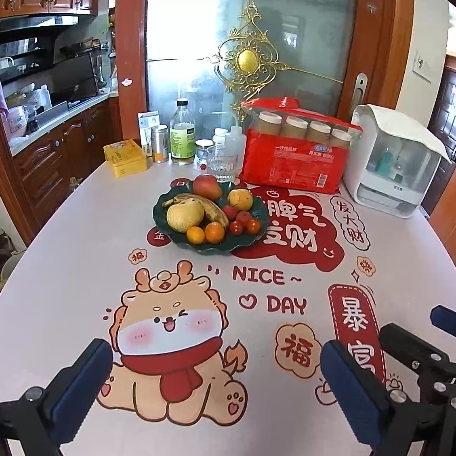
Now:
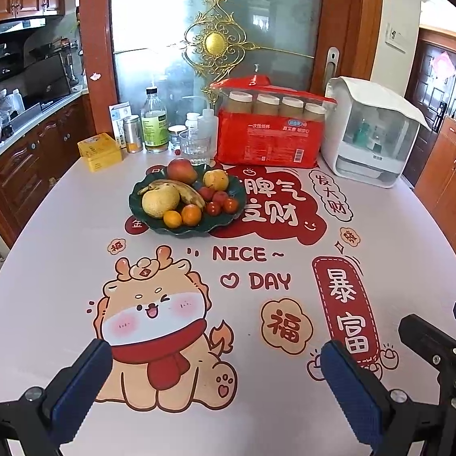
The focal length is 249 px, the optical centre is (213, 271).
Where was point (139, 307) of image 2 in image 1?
[156, 320]
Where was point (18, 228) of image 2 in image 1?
[36, 227]
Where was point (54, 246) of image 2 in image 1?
[74, 248]
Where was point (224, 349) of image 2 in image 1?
[237, 368]
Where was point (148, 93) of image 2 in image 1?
[179, 104]
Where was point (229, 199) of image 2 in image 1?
[252, 220]
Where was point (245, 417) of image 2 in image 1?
[252, 434]
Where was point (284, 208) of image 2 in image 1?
[305, 233]
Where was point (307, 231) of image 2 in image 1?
[325, 257]
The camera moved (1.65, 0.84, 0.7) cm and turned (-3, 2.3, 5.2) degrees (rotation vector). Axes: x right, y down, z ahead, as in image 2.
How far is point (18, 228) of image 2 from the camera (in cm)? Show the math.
In image 1: (36, 227)
Lens distortion: too large to triangulate
Estimated depth ≈ 108.9 cm
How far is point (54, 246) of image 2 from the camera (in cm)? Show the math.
In image 1: (74, 248)
Lens distortion: too large to triangulate
Estimated depth ≈ 43.5 cm
